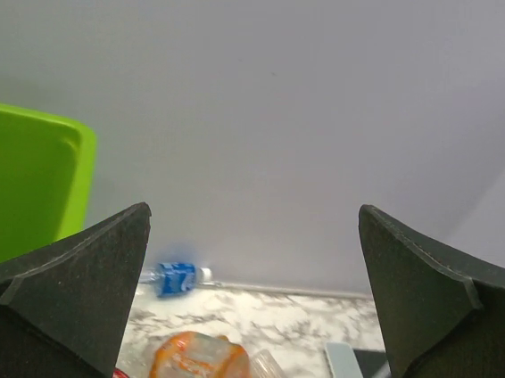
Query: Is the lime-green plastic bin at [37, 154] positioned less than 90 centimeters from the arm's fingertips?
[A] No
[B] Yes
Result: B
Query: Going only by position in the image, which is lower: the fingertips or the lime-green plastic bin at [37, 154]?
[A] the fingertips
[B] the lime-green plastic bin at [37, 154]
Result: A
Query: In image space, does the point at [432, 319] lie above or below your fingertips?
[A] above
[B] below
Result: B
